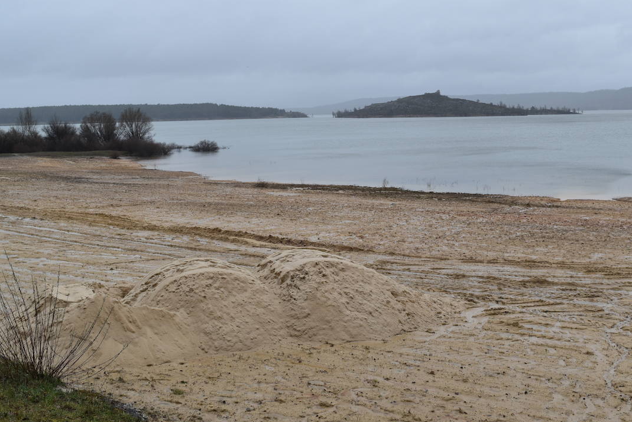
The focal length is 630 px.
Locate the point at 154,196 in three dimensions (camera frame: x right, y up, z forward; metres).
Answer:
(-6.97, 0.64, 27.55)

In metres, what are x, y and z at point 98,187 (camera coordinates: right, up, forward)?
(-10.50, 1.14, 30.99)

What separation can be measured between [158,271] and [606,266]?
372 inches

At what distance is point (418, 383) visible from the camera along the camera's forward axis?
733 centimetres

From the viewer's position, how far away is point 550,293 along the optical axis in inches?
445

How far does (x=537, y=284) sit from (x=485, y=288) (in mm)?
1050

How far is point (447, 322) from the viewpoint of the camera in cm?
971

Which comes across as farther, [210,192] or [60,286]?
[210,192]

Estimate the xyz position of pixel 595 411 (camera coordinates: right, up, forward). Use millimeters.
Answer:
(2960, -2122, 6617)

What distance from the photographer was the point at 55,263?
42.0ft

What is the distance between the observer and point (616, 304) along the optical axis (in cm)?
1058

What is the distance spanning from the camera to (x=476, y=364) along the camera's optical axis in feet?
25.9

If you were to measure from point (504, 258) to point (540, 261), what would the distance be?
80 centimetres

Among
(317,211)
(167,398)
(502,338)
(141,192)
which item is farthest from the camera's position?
(141,192)

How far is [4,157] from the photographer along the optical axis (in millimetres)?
53132

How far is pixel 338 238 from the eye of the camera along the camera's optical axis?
17139 millimetres

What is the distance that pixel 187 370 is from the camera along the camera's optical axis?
7756 millimetres

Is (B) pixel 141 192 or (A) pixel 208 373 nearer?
(A) pixel 208 373

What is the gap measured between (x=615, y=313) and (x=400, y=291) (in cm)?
351

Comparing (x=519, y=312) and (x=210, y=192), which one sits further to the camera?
(x=210, y=192)

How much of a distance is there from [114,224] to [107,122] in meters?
55.2

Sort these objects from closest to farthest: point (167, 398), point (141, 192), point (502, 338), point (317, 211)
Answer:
point (167, 398)
point (502, 338)
point (317, 211)
point (141, 192)

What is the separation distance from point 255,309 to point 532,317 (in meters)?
4.35
